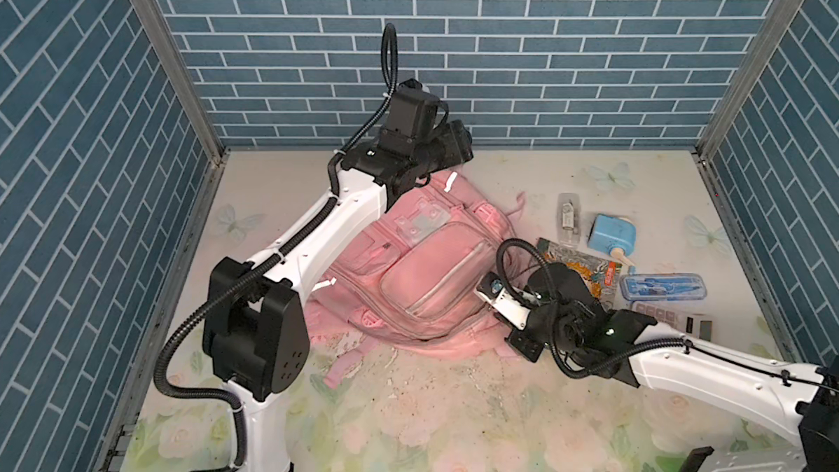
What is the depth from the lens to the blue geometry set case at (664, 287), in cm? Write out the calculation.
Edges: (622, 287), (706, 287)
Actual size ≈ 16.1 cm
Size in the image = 706 − 622 = 84 px
Focal length ≈ 520 px
Distance = focal length × actual size / size in the image = 520 × 16.1 / 84 = 99.7 cm
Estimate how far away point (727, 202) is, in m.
1.21
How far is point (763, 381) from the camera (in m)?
0.49
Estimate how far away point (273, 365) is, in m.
0.50
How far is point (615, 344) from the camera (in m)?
0.61
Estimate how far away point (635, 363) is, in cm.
58.8
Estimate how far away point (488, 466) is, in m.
0.80
